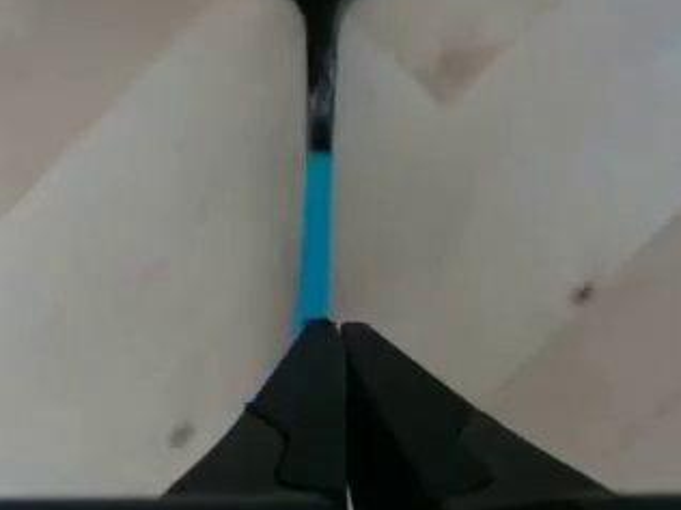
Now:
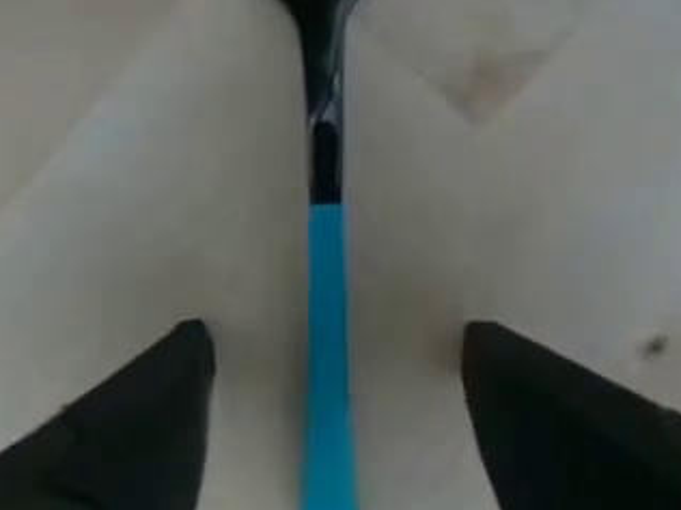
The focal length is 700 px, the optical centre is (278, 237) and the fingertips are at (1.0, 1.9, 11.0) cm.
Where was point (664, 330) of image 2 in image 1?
[590, 278]
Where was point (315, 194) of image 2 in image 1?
[310, 150]
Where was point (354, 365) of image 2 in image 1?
[336, 301]
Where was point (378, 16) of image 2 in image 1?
[371, 17]
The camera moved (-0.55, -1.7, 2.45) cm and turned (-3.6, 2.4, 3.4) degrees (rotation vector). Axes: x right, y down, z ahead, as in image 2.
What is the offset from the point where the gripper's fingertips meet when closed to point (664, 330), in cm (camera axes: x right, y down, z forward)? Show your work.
Match in image 1: (590, 278)
Lens distortion: small
Without the rotation = (590, 278) rotated by (3.6, -2.4, -3.4) degrees = (556, 216)
Parallax in y = 216 - 330 = -114 px
Pixels from centre = 216 - 237 = -21 px
Depth = (focal length · move down - pixels from centre · move ahead) / parallax = (700 · (-1.7) - (-21) · 2.45) / (-114) = (-1190 - (-51.45)) / (-114) = -1138.55 / (-114) = 10.0 cm
Right of the camera = (x - centre x) · depth / focal length = (664 - 278) · 10.0 / 700 = 5.5 cm
Down from the camera = (y - centre y) · depth / focal length = (330 - 237) · 10.0 / 700 = 1.3 cm
From the fingertips = (right, down, depth) - fingertips = (5.5, 1.3, 10.0) - (1.0, 1.9, 11.0) = (4.5, -0.6, -1.0) cm
If I closed now, would that point be between the fingertips? maybe
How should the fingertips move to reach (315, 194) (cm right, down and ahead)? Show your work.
Match in image 1: (310, 150)
Lens distortion: small
Without the rotation = (310, 150) rotated by (3.6, -2.4, -3.4) degrees = (274, 104)
Parallax in y = 104 - 194 = -90 px
Pixels from centre = 104 - 237 = -133 px
Depth = (focal length · move down - pixels from centre · move ahead) / parallax = (700 · (-1.7) - (-133) · 2.45) / (-90) = (-1190 - (-325.85)) / (-90) = -864.15 / (-90) = 9.6 cm
Right of the camera = (x - centre x) · depth / focal length = (315 - 278) · 9.6 / 700 = 0.5 cm
Down from the camera = (y - centre y) · depth / focal length = (194 - 237) · 9.6 / 700 = -0.6 cm
From the fingertips = (right, down, depth) - fingertips = (0.5, -0.6, 9.6) - (1.0, 1.9, 11.0) = (-0.5, -2.5, -1.4) cm
If I closed now, would that point be between the fingertips? no
